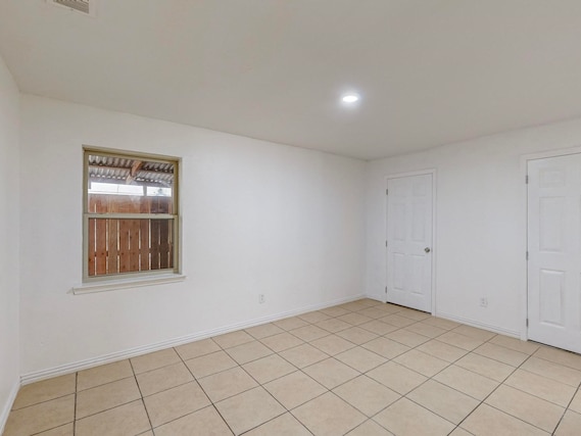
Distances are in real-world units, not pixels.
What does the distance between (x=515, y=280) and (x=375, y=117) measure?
8.22 ft

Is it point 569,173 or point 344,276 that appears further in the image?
point 344,276

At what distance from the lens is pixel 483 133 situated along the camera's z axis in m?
3.46

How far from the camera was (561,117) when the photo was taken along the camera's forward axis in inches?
114

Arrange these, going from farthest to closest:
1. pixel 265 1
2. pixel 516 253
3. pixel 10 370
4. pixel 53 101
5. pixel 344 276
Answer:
pixel 344 276, pixel 516 253, pixel 53 101, pixel 10 370, pixel 265 1

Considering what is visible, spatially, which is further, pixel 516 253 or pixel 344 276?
pixel 344 276

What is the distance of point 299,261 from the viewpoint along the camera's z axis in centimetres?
432

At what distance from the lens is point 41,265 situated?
261 centimetres

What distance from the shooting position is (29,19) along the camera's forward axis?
5.37 ft

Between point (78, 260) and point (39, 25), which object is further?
point (78, 260)

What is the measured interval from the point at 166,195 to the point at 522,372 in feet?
12.9

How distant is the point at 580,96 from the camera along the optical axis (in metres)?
2.41

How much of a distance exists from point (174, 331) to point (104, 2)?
2.90 m

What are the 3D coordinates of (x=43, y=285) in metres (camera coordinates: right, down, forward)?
(-2.09, 0.57, 2.61)

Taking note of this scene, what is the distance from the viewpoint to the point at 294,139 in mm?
3870

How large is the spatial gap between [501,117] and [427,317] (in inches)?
106

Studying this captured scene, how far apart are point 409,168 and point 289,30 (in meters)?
3.35

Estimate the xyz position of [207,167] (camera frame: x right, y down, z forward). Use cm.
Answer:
(-95, -58, 348)

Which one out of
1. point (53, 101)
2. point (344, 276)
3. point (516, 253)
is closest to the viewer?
point (53, 101)

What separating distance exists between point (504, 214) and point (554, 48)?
220 cm

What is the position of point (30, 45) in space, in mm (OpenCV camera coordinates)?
(-1578, -1049, 1872)

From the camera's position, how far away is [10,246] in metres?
2.27

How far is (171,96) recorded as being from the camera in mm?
2585
